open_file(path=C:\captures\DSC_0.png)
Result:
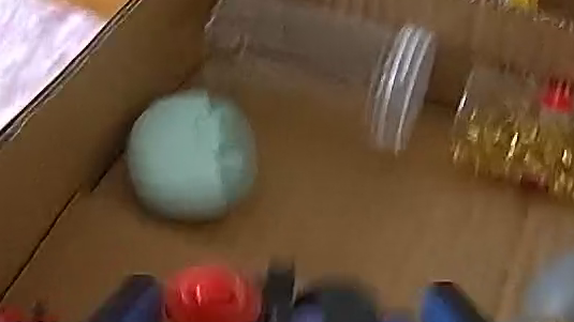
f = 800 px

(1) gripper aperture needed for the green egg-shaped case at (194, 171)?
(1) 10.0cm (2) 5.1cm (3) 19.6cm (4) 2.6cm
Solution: (2) 5.1cm
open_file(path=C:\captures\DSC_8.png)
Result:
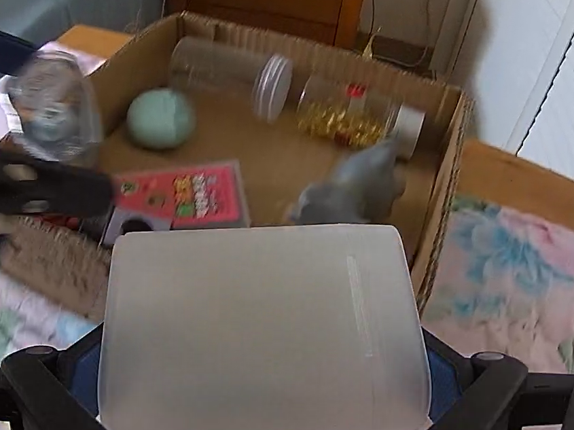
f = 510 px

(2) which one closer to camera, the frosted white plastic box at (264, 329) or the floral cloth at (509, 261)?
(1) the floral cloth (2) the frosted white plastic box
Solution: (2) the frosted white plastic box
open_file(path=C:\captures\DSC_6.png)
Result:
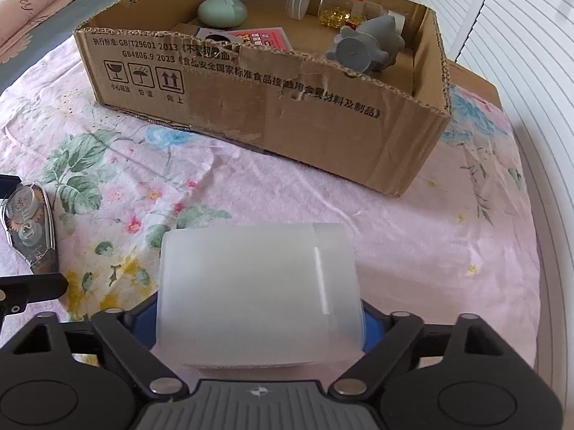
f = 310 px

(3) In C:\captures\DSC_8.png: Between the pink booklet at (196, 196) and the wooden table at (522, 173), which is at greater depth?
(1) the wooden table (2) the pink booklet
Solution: (1) the wooden table
